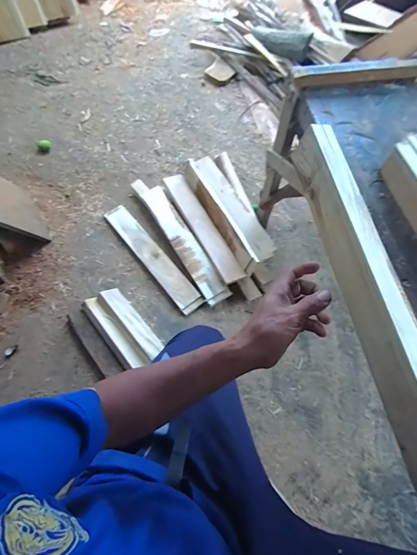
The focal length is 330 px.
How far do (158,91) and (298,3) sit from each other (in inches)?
31.10

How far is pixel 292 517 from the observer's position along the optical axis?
52.5 centimetres

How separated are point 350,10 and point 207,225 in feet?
4.108

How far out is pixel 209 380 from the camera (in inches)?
15.31

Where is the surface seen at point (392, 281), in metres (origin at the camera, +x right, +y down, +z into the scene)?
(0.197, 0.004, 0.351)

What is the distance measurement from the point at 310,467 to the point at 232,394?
0.330 meters

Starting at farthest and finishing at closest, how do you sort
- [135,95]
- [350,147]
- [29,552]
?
[135,95], [350,147], [29,552]

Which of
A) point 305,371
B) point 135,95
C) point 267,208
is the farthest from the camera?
point 135,95

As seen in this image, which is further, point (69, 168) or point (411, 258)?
point (69, 168)

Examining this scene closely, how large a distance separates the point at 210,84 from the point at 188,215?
0.747 m

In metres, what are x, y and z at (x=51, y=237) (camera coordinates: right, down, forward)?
(-0.532, -0.136, 1.110)

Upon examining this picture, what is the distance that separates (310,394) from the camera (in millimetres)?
852

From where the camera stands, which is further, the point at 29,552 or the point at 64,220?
the point at 64,220

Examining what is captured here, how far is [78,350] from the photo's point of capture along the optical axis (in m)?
0.914

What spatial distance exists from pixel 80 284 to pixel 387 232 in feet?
2.800

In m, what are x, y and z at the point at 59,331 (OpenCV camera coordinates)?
(-0.429, 0.156, 0.942)

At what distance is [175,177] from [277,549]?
1032 mm

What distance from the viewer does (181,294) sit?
3.203ft

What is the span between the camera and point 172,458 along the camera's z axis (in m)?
0.527

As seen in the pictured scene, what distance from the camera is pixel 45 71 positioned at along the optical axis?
1443 millimetres

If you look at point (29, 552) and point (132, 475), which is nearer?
point (29, 552)

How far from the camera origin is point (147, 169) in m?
1.234

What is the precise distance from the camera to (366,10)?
1409 millimetres
